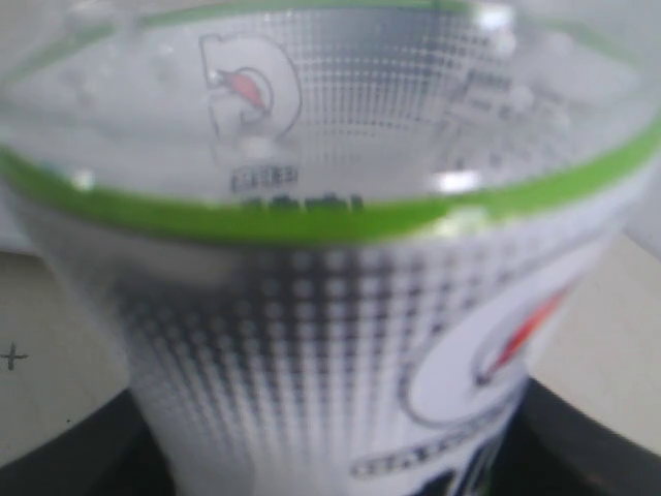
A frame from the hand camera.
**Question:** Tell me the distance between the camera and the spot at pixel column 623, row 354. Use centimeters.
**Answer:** 29.5

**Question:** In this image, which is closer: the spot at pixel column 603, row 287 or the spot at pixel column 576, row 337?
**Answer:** spot at pixel column 576, row 337

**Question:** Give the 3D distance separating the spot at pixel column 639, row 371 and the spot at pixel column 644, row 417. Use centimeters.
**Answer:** 3.3

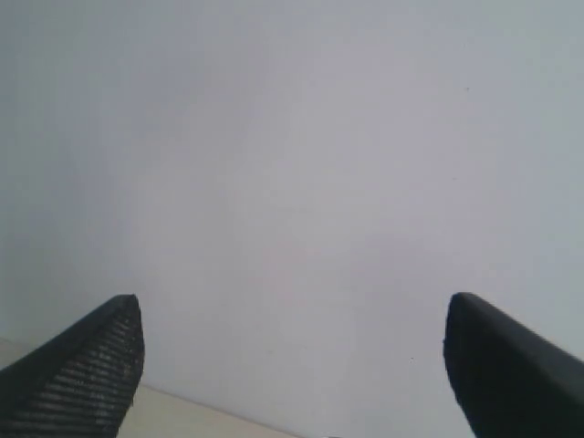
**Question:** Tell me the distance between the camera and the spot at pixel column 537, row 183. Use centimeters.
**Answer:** 53.3

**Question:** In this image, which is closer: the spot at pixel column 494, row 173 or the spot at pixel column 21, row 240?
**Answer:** spot at pixel column 494, row 173

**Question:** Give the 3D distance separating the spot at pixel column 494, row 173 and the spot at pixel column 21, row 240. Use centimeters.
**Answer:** 96.0

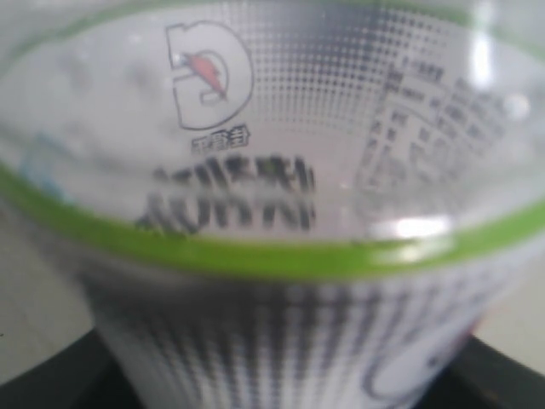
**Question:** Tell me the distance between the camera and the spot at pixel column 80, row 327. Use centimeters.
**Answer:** 18.7

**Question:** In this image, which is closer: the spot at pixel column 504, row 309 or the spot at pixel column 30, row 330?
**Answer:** spot at pixel column 30, row 330

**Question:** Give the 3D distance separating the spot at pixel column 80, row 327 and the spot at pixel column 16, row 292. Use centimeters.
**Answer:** 3.3

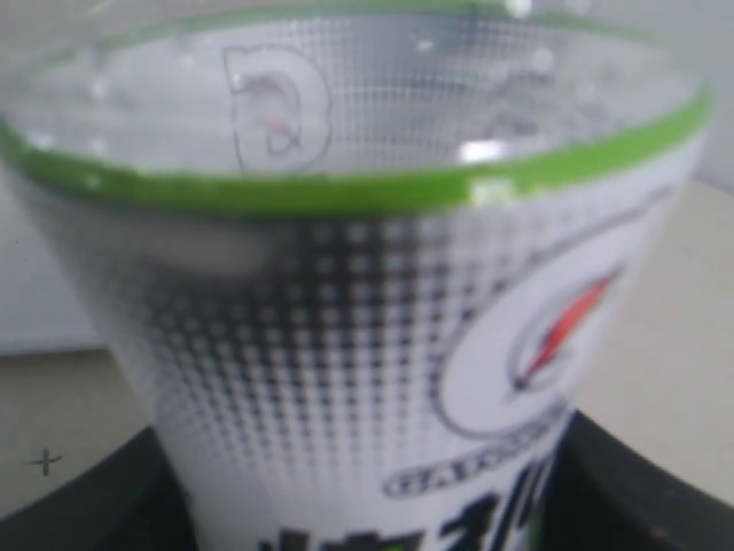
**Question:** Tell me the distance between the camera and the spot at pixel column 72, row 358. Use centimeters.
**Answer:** 23.7

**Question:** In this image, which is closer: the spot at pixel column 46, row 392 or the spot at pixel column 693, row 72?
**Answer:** spot at pixel column 46, row 392

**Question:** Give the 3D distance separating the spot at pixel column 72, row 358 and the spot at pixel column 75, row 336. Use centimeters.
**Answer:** 1.2

